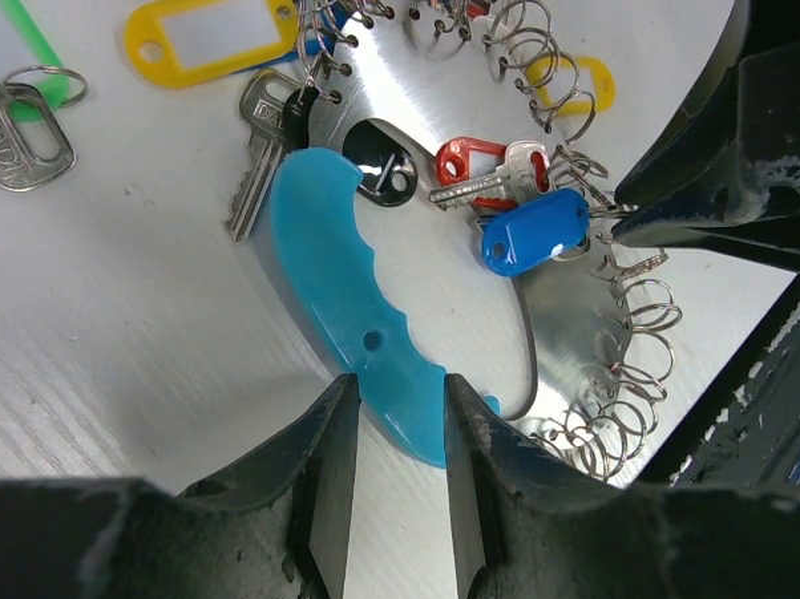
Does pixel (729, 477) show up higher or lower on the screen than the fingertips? lower
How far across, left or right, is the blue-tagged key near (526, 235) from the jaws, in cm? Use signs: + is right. 4.5
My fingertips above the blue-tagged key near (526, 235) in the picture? no
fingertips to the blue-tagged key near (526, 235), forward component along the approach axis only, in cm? 5.6
